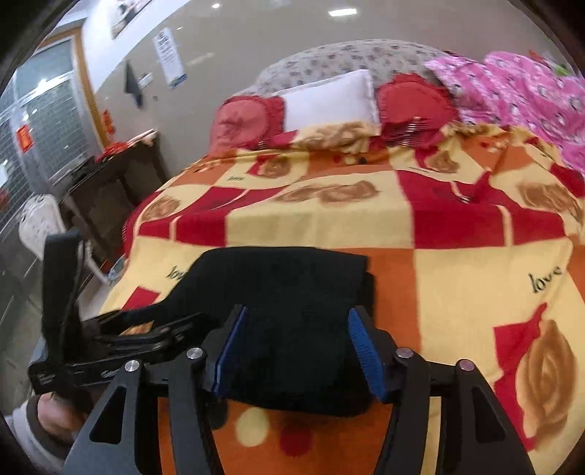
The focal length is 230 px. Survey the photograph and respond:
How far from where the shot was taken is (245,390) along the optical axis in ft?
0.440

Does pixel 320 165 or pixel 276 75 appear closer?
pixel 320 165

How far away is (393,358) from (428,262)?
180 millimetres

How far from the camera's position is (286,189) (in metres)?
0.479

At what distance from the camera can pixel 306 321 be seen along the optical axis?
16.0cm

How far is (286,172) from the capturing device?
683mm

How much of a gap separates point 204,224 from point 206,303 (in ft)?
0.568

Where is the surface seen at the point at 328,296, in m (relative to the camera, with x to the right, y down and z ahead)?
(0.024, 0.036, 0.170)

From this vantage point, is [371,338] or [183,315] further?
[183,315]

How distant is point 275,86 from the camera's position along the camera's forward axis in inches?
30.12

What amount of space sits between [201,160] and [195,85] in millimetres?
786

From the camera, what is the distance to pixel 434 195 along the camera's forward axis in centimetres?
31.6

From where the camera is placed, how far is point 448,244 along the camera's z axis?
0.209 metres

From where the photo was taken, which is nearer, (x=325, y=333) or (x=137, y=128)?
(x=325, y=333)

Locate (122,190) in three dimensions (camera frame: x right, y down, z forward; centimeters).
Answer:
(-194.9, -66.7, 188.2)

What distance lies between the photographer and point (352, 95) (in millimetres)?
610

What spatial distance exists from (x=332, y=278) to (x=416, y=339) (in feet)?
0.322

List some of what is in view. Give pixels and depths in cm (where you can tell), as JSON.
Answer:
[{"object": "dark side table", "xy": [109, 183], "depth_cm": 169.9}, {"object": "white chair", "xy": [40, 227]}, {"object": "pants", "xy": [285, 285], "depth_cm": 18.8}]
